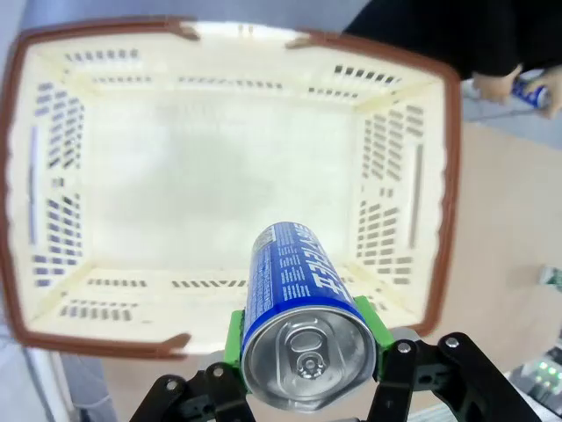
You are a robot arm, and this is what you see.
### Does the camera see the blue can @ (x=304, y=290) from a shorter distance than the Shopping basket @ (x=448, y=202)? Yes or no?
Yes

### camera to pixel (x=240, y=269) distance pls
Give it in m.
Pixel (x=240, y=269) sits about 0.428 m away.

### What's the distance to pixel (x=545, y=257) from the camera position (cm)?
About 59.1 cm.

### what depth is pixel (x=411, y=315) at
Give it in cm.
It's about 27.7 cm away.

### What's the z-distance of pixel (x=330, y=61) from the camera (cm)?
Around 25.2 cm.

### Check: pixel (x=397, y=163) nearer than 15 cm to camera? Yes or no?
No

